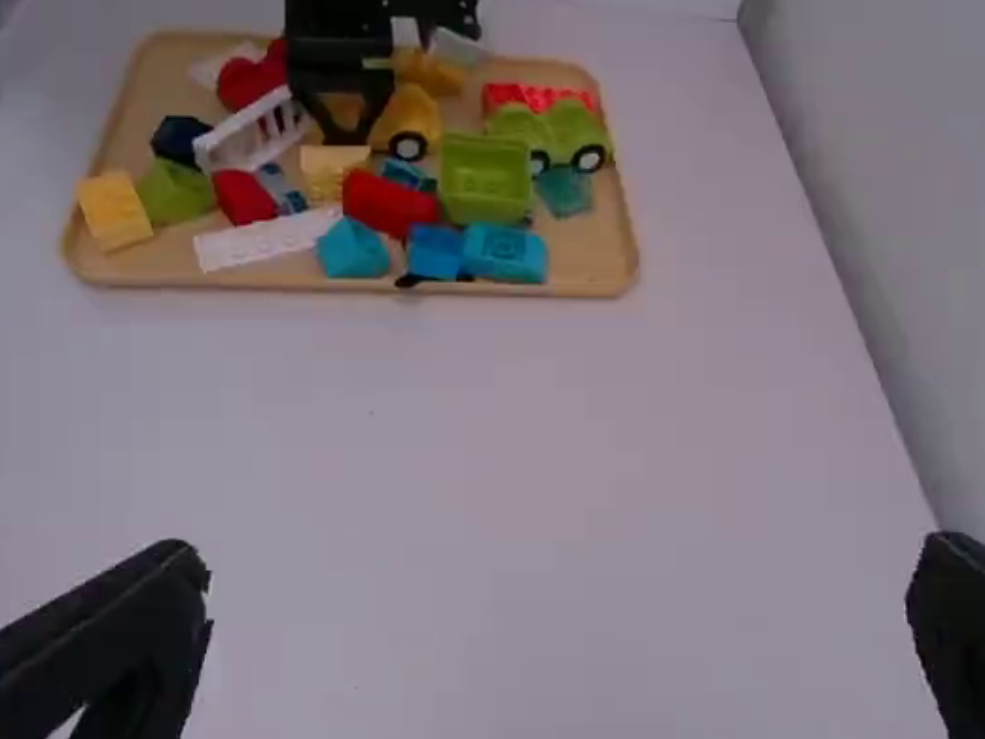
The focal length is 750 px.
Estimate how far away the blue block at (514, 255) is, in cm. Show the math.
True size ≈ 5.8 cm
Edge pixels: (464, 248), (549, 260)
Apparent size = sqrt((549 - 464)^2 + (260 - 248)^2) = 86 px
Depth = focal length * true size / apparent size = 750 * 5.8 / 86 = 50.6 cm
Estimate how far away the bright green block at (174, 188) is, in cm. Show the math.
True size ≈ 4.3 cm
Edge pixels: (142, 200), (208, 176)
Apparent size = sqrt((208 - 142)^2 + (200 - 176)^2) = 70 px
Depth = focal length * true size / apparent size = 750 * 4.3 / 70 = 46.1 cm
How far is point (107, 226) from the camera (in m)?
0.459
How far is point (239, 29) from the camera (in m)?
0.642
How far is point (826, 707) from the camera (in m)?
0.382
